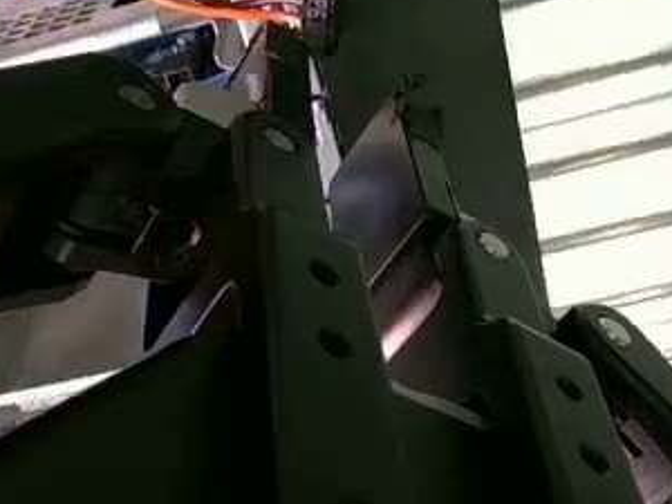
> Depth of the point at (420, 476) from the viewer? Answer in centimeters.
Approximately 8.6 cm
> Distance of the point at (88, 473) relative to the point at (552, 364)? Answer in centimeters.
Approximately 5.2 cm
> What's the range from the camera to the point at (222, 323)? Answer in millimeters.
Approximately 93 mm
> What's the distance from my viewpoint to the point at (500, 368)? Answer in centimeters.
Approximately 9.9 cm
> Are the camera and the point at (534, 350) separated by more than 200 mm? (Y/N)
N
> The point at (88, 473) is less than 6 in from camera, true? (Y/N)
Y
